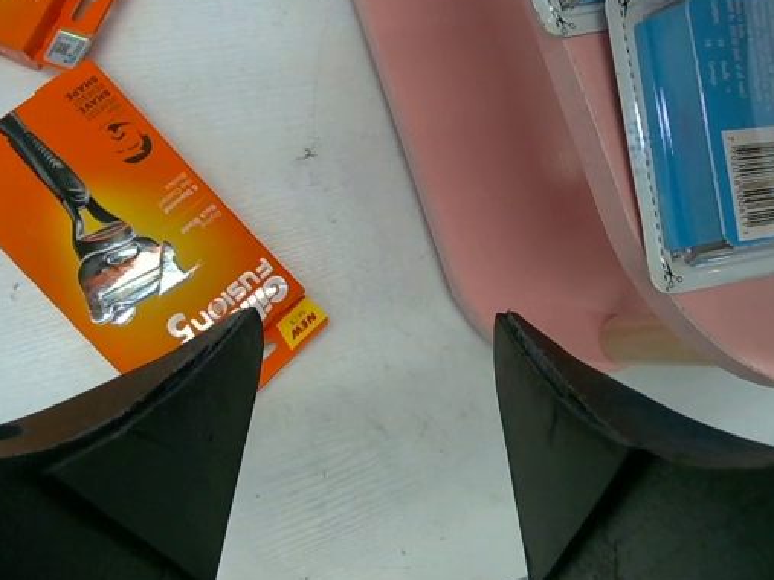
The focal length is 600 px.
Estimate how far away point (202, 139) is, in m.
0.358
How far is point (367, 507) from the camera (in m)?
0.349
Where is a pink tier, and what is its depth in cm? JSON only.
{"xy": [506, 112], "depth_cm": 38.2}
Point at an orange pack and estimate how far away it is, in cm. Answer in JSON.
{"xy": [72, 180], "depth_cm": 31.6}
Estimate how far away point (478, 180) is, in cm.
37.0
